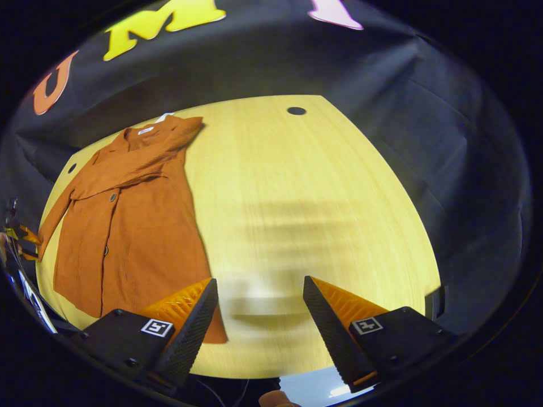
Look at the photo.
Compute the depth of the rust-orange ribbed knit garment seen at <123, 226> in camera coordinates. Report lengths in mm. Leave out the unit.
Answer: 250
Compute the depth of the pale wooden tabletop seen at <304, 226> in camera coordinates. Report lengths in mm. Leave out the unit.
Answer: 277
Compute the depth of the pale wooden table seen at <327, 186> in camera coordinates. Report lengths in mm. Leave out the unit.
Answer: 319
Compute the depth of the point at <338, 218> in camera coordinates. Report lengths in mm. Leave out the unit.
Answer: 284
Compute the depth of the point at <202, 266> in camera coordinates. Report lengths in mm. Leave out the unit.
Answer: 231
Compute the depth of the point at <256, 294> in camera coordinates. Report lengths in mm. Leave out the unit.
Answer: 220
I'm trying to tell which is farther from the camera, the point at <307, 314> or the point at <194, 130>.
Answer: point at <194, 130>
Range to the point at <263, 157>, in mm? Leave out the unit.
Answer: 358
